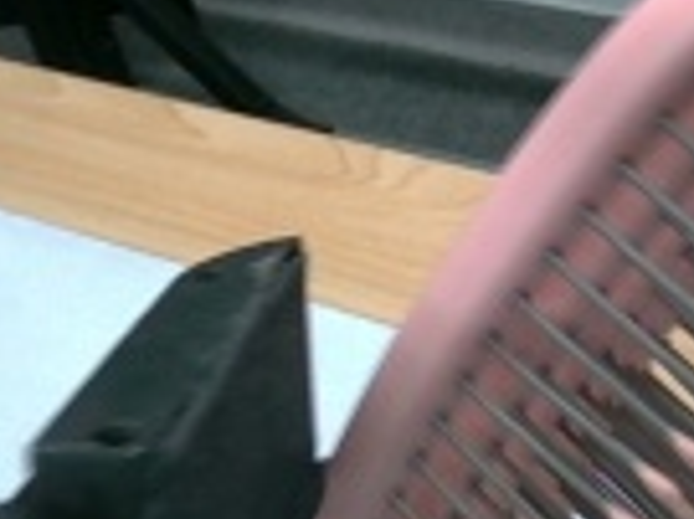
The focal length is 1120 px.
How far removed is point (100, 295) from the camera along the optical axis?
1.233 feet

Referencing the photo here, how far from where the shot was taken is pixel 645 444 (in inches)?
3.59

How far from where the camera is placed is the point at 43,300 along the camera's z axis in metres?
0.379

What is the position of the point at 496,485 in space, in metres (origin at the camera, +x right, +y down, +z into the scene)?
(0.013, 0.019, 0.092)

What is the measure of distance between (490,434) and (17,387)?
0.922 feet

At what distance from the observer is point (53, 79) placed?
525mm

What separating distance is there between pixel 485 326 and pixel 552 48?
1.472 m

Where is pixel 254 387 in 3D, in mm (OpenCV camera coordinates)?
(-7, 10, 88)

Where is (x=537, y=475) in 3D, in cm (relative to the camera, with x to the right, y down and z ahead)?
(1.6, 1.8, 9.2)

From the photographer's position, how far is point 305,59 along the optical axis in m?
1.700

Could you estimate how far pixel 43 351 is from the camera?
36.0 cm

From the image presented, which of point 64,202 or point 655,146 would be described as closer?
point 655,146

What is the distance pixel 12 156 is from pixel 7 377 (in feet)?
0.505

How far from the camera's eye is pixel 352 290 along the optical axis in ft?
1.253

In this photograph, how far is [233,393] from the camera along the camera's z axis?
0.083m

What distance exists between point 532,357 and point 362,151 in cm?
35.4

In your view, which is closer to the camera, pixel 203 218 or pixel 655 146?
pixel 655 146

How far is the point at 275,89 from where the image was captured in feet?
5.380

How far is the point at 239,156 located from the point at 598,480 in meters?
0.371
